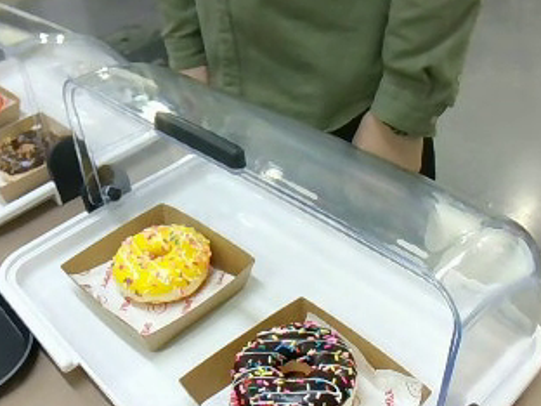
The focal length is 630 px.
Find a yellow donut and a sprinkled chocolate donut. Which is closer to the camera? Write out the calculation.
Yellow donut: pixel (160, 262), depth ≈ 56.8 cm
Sprinkled chocolate donut: pixel (295, 373), depth ≈ 44.0 cm
Compare the depths: 44.0 < 56.8
Closer to the camera: sprinkled chocolate donut
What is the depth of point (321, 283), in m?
0.56
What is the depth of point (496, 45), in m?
2.60
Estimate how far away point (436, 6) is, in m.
0.55
